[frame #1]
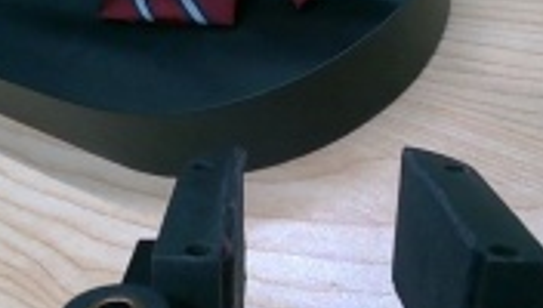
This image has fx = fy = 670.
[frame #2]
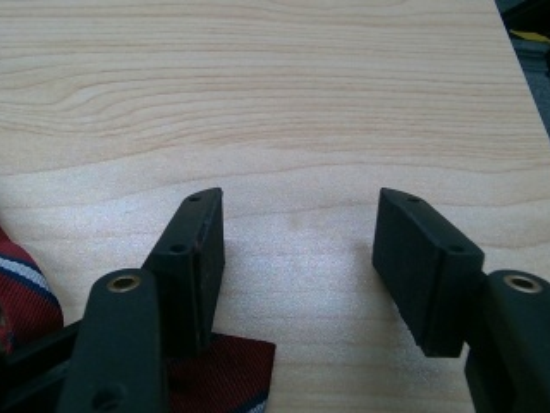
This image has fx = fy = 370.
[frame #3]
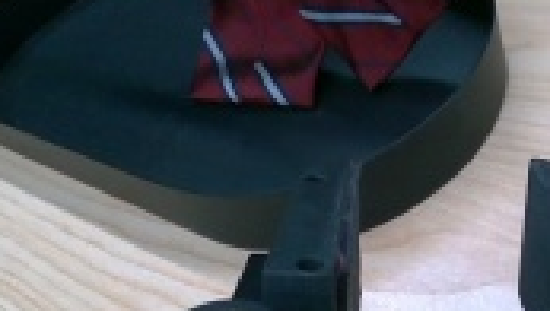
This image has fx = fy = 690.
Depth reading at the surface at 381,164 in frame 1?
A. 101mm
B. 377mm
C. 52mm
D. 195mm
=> D
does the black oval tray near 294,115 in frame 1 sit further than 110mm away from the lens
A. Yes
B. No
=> A
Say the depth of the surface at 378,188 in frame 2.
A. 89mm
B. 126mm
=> B
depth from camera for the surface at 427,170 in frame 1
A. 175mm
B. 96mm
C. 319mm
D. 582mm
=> B
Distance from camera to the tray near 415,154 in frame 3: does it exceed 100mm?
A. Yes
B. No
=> A
